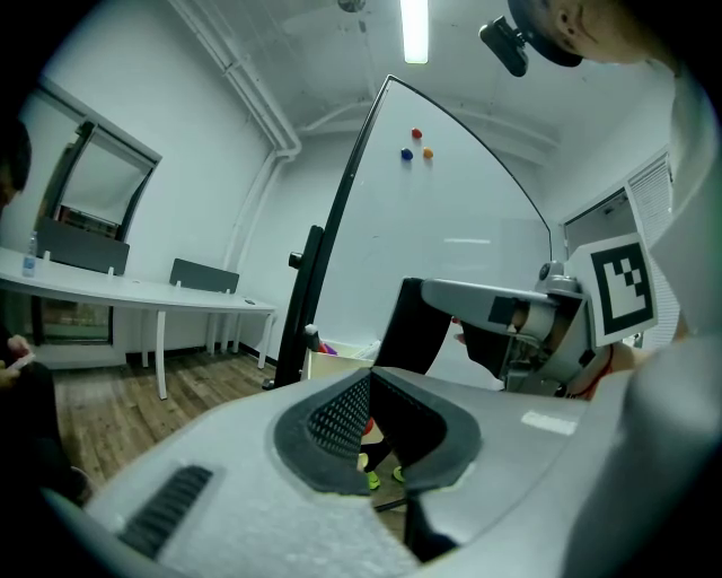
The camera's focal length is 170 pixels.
the eraser at [416, 329] distance from lens (m): 0.154
nearer item, the surface at [279, 174] vs the surface at [398, 306]: surface at [398, 306]
farther target (the surface at [299, 259], the surface at [239, 339]): surface at [239, 339]
camera depth of the surface at [219, 325] (m): 1.710
the surface at [366, 129] depth (m): 0.279
depth of the surface at [236, 236] (m): 1.723
